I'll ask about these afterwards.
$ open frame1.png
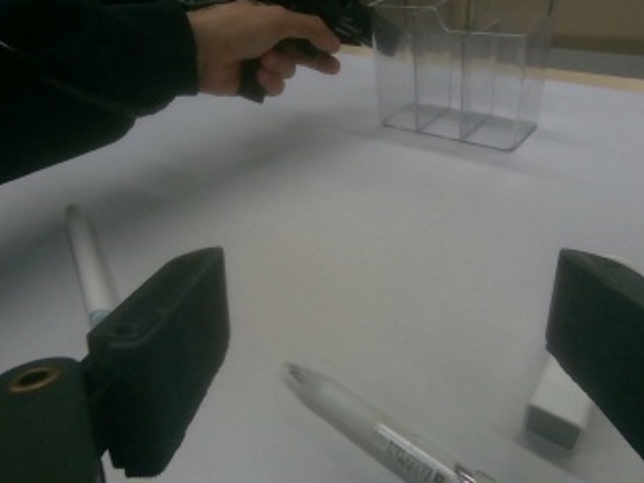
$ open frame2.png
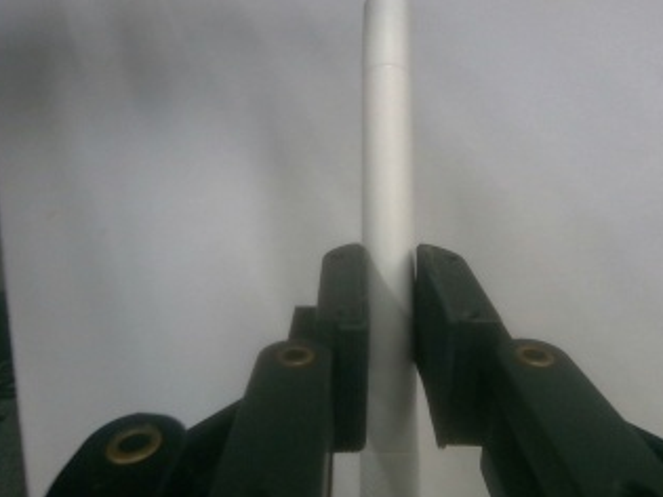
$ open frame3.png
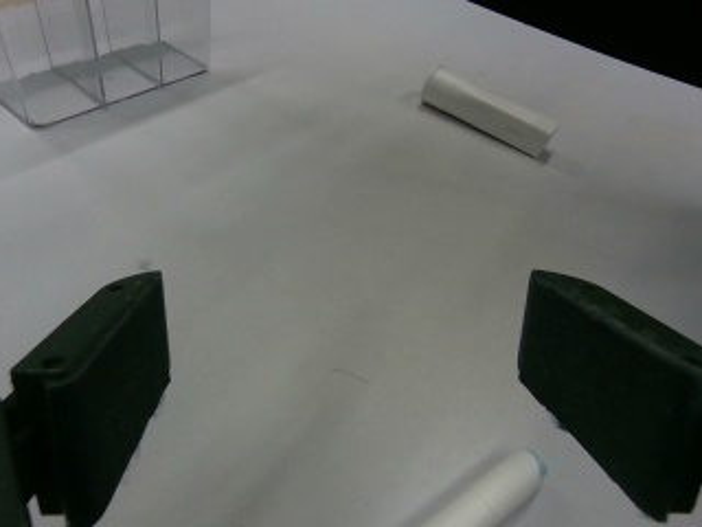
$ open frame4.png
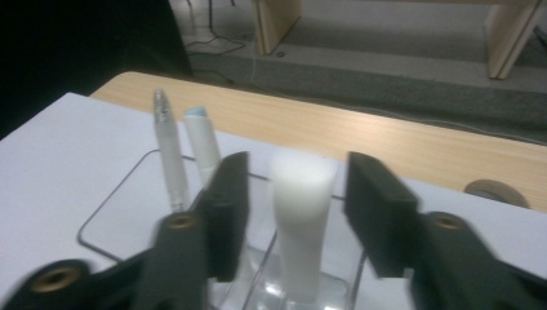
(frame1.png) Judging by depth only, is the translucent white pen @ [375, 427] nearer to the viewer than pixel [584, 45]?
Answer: yes
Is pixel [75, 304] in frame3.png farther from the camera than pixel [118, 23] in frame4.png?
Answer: no
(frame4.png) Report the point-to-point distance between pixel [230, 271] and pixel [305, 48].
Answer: approx. 178.0 centimeters
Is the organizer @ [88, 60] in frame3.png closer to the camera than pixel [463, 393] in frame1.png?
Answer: no
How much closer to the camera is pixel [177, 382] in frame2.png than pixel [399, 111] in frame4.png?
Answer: 111.2 centimeters
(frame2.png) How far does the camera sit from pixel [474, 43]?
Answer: approx. 23.5 centimeters
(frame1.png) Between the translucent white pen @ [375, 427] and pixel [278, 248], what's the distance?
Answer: approx. 13.6 centimeters
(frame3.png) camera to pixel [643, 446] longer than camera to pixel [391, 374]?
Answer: no
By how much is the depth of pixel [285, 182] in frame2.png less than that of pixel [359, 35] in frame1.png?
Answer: 17.4 centimeters
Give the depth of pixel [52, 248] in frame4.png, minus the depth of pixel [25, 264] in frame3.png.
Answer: 6.3 centimeters
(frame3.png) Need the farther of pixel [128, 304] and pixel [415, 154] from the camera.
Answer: pixel [415, 154]
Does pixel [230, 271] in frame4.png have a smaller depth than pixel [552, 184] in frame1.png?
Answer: yes
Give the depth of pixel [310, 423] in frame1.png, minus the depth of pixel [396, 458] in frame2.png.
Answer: 10.1 centimeters
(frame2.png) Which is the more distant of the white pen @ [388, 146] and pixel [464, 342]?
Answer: the white pen @ [388, 146]
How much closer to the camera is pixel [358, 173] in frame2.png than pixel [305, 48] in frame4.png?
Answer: 150.9 centimeters
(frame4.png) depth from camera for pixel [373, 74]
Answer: approx. 146.2 centimeters
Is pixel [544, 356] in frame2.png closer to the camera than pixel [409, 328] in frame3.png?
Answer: yes
